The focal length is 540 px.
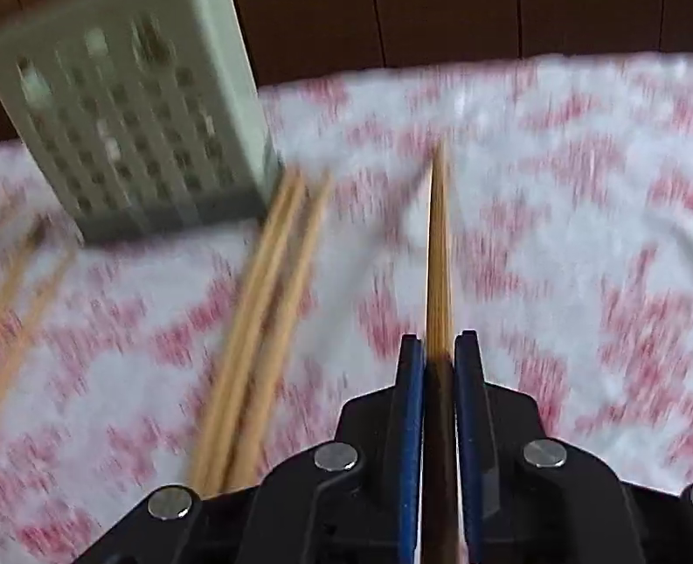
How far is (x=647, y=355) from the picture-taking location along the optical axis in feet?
0.597

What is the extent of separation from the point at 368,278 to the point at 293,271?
36mm

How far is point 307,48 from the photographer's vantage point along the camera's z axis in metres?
1.400

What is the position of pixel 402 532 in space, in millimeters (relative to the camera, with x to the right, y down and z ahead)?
(6, 35, 69)

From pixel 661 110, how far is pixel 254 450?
0.994 feet

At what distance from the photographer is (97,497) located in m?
0.192

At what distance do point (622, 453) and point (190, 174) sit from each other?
9.18 inches

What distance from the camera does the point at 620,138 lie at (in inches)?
10.87

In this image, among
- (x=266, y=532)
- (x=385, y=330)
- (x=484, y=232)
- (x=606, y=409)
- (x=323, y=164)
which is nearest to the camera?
(x=266, y=532)

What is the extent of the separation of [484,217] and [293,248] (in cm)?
9.5

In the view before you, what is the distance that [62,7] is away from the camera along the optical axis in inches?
7.60

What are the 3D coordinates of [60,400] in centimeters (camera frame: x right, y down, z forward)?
(-13.9, 5.9, 23.0)

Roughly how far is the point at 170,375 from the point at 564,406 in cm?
16.2

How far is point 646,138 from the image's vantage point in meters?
0.272

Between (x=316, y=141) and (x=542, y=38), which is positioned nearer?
(x=316, y=141)

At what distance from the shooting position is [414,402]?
9.6 centimetres

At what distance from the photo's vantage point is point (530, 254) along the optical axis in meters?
0.232

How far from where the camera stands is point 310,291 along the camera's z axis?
0.803 feet

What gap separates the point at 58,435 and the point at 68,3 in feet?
0.618

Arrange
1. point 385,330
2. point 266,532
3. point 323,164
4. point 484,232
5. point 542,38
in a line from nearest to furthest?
point 266,532, point 385,330, point 484,232, point 323,164, point 542,38

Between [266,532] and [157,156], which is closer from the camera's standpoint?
[266,532]

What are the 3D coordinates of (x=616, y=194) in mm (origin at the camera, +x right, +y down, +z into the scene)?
(136, -43, 246)

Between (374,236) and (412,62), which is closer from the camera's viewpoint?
(374,236)
